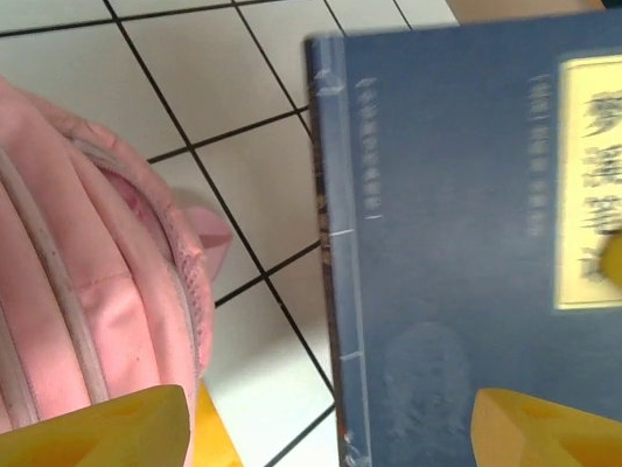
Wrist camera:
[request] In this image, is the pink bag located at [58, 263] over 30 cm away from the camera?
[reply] no
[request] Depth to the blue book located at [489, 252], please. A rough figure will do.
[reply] 17 cm
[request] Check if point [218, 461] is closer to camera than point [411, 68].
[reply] no
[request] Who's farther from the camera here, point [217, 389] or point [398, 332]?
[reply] point [217, 389]
